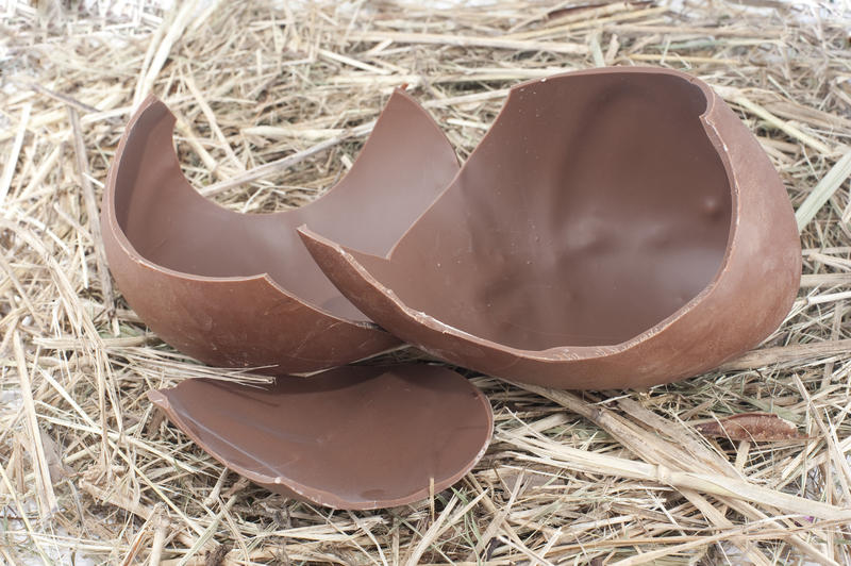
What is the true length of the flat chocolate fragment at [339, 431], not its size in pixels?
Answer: Approx. 9.1 cm
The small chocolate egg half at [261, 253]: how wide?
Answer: Approx. 10.4 cm
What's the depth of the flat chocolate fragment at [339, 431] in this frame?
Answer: Approx. 36.9 cm
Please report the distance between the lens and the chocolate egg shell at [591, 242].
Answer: Approx. 42.4 cm
